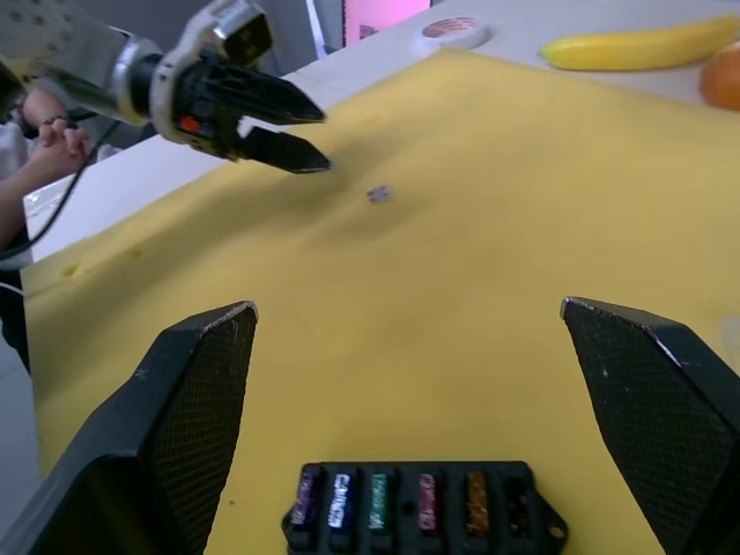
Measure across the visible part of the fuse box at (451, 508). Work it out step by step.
Physical size ~ 9.7 cm
Endpoints: (291, 508), (550, 508)
Size in pixels = 550 - 291 = 259 px
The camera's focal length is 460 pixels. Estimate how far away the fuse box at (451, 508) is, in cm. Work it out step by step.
Depth = focal length * physical size / size in pixels = 460 * 9.7 / 259 = 17.2 cm
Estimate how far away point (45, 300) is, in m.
0.355
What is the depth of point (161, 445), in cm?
5.9
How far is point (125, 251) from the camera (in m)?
0.378
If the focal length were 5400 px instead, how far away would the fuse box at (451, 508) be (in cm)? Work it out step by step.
Depth = focal length * physical size / size in pixels = 5400 * 9.7 / 259 = 202.2 cm
